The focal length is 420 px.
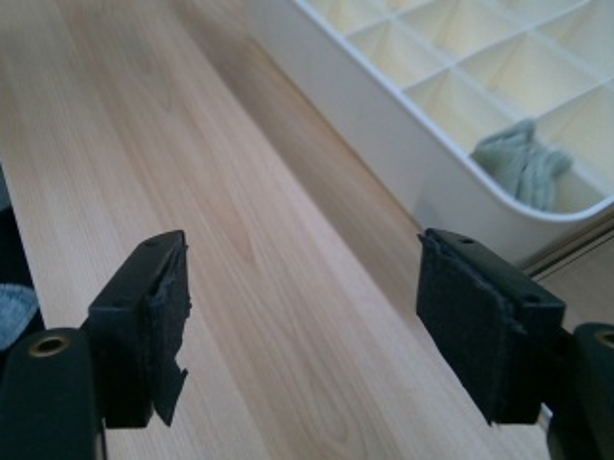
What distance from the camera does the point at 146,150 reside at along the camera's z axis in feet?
0.937

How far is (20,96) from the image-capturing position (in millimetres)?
310

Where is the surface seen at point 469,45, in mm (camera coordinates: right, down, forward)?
(119, -136, 318)

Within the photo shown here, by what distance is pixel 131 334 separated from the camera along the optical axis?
63 millimetres

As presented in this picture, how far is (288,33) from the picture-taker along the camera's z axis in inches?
10.79

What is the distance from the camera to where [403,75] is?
0.297 m

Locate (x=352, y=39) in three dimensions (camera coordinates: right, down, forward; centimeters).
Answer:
(2.9, -12.5, 27.7)

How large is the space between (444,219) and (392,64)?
0.134 m

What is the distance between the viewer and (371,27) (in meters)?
0.278

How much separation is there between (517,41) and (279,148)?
0.167 m

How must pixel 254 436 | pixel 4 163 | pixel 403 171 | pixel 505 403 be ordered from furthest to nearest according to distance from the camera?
pixel 4 163, pixel 403 171, pixel 254 436, pixel 505 403

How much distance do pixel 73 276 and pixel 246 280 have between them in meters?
0.105

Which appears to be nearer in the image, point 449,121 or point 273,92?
point 449,121

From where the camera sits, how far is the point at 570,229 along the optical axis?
0.182m

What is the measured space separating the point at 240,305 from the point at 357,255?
7.4 centimetres

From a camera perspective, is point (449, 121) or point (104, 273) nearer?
point (104, 273)

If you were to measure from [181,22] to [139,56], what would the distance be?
0.174 ft

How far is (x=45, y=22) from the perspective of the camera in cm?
35.6

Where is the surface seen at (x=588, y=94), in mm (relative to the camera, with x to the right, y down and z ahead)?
(160, -78, 254)

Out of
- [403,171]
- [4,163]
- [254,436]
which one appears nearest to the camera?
[254,436]

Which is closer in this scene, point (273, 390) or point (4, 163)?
point (273, 390)

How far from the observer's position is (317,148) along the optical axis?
28.9cm

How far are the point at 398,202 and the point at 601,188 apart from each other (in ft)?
0.406
